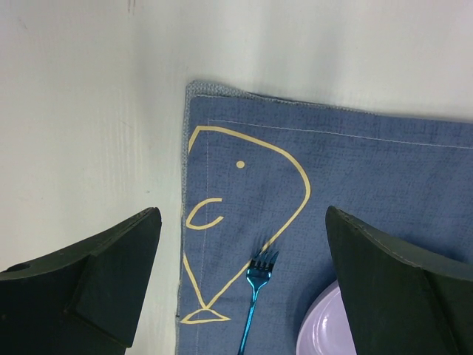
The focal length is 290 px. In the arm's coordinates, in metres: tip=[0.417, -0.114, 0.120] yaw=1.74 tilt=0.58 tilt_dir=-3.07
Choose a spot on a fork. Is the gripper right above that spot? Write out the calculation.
Fork: pixel (253, 296)
Where the gripper would land: (235, 167)
Offset right in the picture ≈ 0.016 m
Offset up in the picture ≈ -0.137 m
Picture right, in the arm's axes = (cos(yaw), sin(yaw)) = (cos(1.74), sin(1.74)) = (-0.168, 0.986)
Picture up, in the arm's axes = (-sin(yaw), cos(yaw)) = (-0.986, -0.168)
Move = offset right × picture right + offset up × picture up = 0.016 × (-0.168, 0.986) + (-0.137) × (-0.986, -0.168) = (0.132, 0.039) m
New position = tip + move = (0.417, -0.114) + (0.132, 0.039) = (0.549, -0.075) m
Length of the move = √(0.132² + 0.039²) = 0.138 m
Lined up (within 0.02 m)? 0.138 ≥ 0.02, so no
